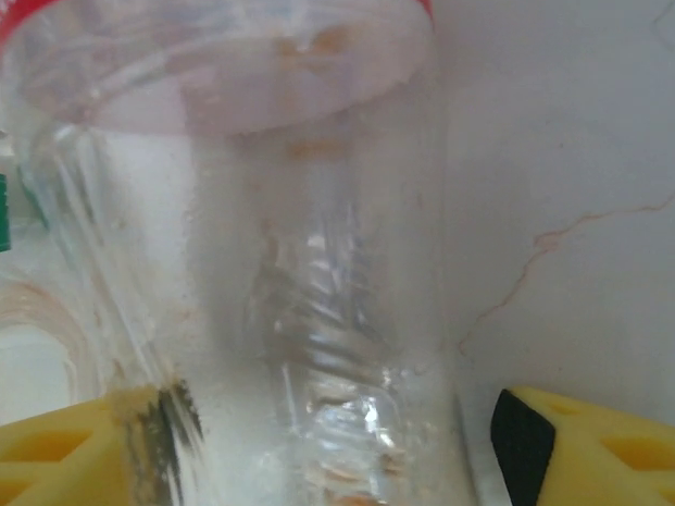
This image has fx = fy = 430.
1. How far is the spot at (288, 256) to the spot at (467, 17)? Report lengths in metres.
0.062 metres
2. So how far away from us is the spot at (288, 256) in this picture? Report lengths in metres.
0.092 metres
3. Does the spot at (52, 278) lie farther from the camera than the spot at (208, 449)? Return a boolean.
true
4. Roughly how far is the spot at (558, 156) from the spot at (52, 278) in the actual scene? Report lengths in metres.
0.134 metres
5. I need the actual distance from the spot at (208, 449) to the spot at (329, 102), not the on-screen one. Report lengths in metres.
0.081 metres
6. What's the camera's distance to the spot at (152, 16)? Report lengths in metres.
0.095 metres
